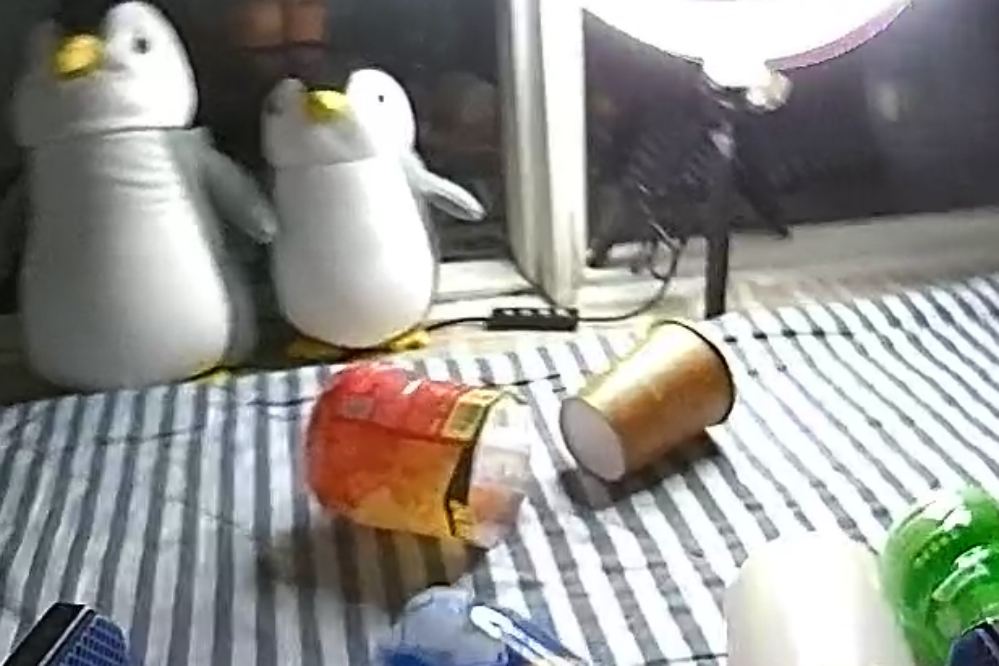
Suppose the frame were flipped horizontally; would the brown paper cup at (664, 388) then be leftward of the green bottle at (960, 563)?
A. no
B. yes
A. no
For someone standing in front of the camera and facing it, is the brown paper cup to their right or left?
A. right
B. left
B. left
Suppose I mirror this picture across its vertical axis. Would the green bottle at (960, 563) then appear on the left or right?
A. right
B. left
B. left
